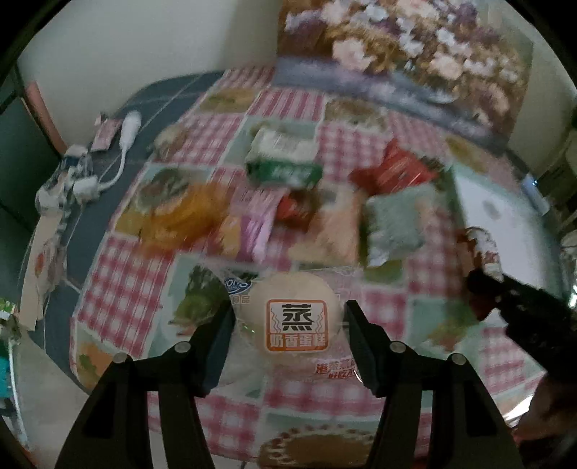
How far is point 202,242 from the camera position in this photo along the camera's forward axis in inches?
8.80

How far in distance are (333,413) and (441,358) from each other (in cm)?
12.7

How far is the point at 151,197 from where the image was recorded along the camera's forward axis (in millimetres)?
251

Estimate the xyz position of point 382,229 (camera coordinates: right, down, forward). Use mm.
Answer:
(91, -17, 197)

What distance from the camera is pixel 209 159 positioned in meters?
0.278

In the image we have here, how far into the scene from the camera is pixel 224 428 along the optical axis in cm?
13.9

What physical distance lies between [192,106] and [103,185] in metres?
0.233

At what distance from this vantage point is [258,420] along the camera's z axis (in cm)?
14.5

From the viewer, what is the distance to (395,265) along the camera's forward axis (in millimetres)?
215

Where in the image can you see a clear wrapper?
(295,317)

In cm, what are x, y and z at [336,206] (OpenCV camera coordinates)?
(4.6, -3.8, 20.3)

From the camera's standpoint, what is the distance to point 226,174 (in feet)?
0.869

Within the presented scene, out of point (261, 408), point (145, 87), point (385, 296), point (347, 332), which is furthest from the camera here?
point (145, 87)

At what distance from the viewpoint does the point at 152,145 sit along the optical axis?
0.278 metres

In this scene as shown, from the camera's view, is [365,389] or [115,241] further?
[115,241]

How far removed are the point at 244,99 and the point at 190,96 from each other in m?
0.145

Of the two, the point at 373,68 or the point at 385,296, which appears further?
the point at 373,68

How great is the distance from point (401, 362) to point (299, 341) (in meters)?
0.051

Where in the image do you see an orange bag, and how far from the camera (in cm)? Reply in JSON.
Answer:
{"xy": [180, 213], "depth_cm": 19.1}

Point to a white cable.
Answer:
(122, 144)
